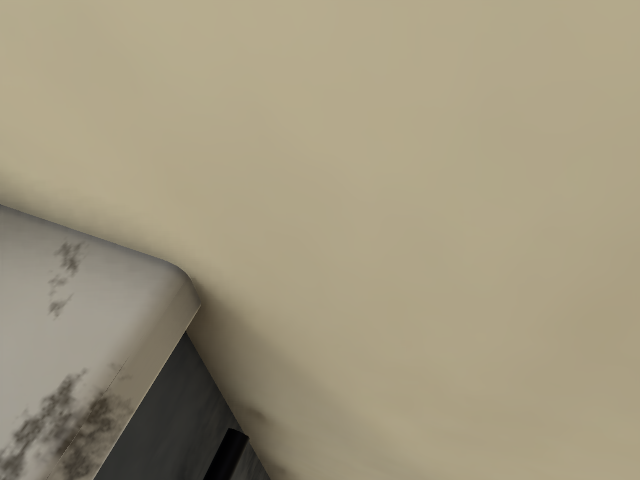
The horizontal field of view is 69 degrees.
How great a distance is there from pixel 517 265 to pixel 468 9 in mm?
87

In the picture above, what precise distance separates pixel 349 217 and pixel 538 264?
0.065 metres

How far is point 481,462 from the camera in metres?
0.320

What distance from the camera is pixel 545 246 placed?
14.4cm

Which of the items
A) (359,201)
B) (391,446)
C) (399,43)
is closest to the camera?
(399,43)

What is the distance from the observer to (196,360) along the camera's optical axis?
377mm

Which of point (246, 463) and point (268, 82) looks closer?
point (268, 82)

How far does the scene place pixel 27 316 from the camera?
0.241 meters

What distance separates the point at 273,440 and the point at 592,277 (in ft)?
1.529

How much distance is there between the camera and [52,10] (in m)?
0.146

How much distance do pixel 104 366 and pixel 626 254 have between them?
0.726 ft

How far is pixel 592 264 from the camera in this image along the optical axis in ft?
0.466

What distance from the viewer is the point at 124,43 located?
14.5 centimetres

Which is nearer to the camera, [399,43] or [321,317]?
[399,43]

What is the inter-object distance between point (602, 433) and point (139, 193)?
0.811 feet

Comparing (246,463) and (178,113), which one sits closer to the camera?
(178,113)

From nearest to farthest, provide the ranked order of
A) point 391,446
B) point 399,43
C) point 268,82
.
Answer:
point 399,43, point 268,82, point 391,446

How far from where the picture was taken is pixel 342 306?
223 millimetres

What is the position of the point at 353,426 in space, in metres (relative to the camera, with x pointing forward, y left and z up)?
(0.370, -0.027, -0.149)

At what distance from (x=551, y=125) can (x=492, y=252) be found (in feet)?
0.174

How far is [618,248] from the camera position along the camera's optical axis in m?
0.134

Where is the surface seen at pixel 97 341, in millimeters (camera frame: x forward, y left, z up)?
(231, 111, -51)

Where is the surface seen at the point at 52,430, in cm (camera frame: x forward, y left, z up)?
(20.6, 11.9, -8.5)
